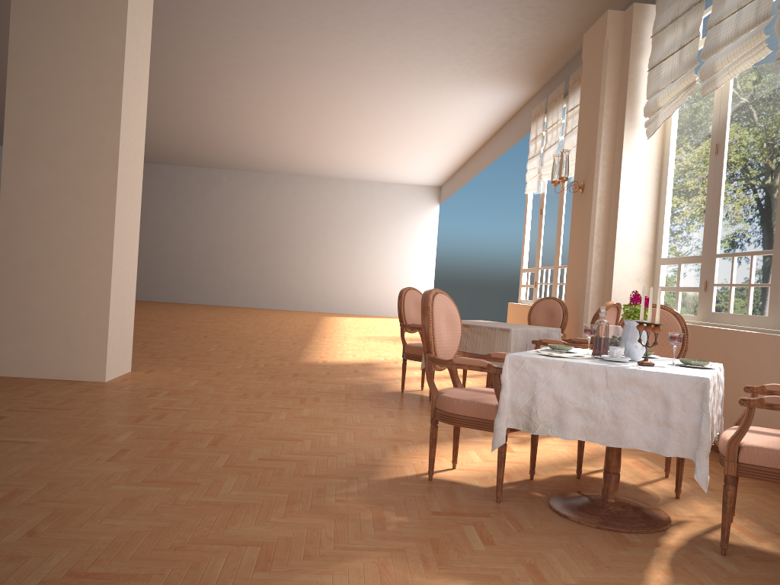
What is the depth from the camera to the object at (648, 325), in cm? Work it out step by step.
Edge pixels: (651, 287), (644, 366)
Physical size across the line of sight ≈ 31.8 cm
Size in the image = sqrt((651 - 644)^2 + (366 - 287)^2) = 79 px
Focal length ≈ 680 px
Distance = focal length * physical size / size in the image = 680 * 31.8 / 79 = 273.7 cm
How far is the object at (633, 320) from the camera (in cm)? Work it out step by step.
Edge pixels: (635, 290), (632, 360)
Physical size across the line of sight ≈ 30.4 cm
Size in the image = sqrt((635 - 632)^2 + (360 - 290)^2) = 70 px
Distance = focal length * physical size / size in the image = 680 * 30.4 / 70 = 295.3 cm
